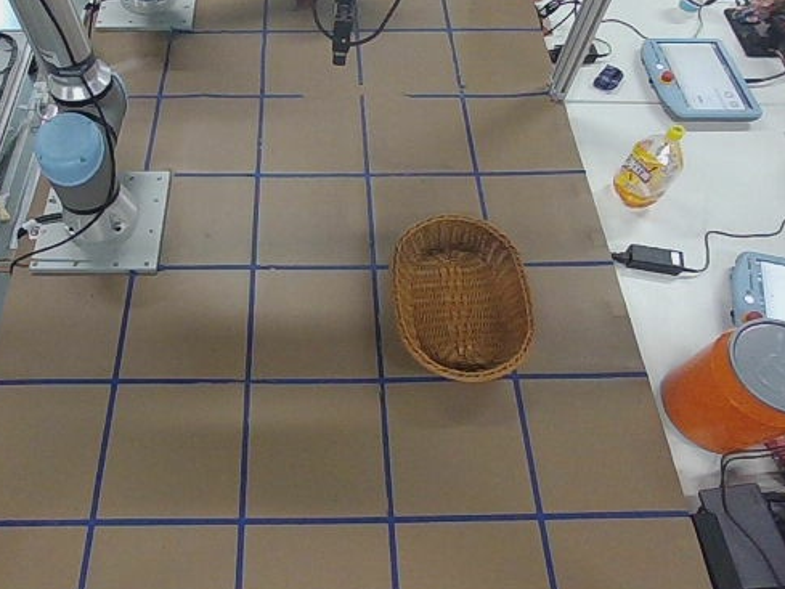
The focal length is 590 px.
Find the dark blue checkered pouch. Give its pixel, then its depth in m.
(609, 77), 1.525 m
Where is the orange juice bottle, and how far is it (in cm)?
(650, 164), 126.3 cm
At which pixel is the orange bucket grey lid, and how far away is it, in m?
(752, 384), 0.917 m
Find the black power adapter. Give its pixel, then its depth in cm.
(665, 260), 124.6 cm
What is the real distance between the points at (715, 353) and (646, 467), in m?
0.22
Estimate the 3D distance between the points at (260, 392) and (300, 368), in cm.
8.5
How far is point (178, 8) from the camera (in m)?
1.57
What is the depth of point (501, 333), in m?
1.08
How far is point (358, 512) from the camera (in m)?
0.95
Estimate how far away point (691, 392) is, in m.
1.02
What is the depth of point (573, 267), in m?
1.18
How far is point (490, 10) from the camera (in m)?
1.58
